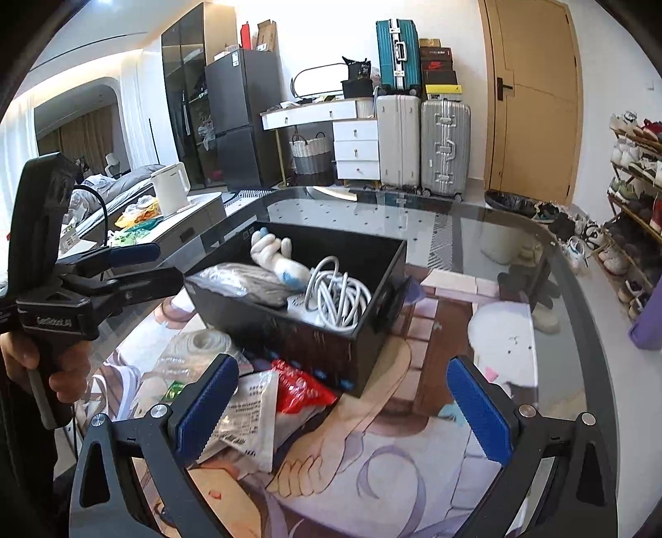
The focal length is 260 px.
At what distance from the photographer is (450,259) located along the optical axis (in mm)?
327

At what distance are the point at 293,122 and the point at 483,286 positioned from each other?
2.026 m

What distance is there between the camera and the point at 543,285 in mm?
267

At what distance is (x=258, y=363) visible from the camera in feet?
0.695

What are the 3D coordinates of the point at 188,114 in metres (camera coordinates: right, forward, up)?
(-1.705, 1.932, 1.900)

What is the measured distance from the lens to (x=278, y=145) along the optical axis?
2034 millimetres

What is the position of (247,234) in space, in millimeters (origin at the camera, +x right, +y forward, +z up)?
(-108, 270, 60)

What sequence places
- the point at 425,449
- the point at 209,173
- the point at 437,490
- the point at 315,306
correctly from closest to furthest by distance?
1. the point at 437,490
2. the point at 425,449
3. the point at 315,306
4. the point at 209,173

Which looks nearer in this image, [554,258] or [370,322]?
[370,322]

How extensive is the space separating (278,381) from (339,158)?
1.963 m

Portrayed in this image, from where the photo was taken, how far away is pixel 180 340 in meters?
0.184

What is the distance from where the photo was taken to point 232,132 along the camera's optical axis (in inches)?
73.73

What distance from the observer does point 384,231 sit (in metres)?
0.408

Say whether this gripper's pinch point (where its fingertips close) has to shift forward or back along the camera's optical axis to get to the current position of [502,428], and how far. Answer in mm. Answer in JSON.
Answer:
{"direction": "back", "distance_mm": 72}

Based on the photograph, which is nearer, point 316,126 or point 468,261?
point 468,261

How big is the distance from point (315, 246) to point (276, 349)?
0.118 meters

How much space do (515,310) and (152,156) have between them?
12.809 feet

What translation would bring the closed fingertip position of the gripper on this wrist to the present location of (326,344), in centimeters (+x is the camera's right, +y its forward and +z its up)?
(-1.1, 2.2, 0.2)

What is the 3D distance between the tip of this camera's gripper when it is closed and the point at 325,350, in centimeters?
2.9

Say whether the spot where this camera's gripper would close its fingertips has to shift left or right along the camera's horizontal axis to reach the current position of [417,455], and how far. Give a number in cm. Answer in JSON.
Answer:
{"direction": "right", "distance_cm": 5.0}

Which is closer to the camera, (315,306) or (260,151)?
(315,306)

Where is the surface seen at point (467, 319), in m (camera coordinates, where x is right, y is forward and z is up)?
(0.125, 0.235, -0.033)

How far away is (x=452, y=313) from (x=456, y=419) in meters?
0.115

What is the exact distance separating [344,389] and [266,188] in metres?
2.366

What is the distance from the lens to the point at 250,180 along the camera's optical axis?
2163 mm

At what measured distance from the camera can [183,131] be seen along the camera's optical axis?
207.6 centimetres

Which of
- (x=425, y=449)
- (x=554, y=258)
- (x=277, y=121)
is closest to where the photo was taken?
(x=425, y=449)
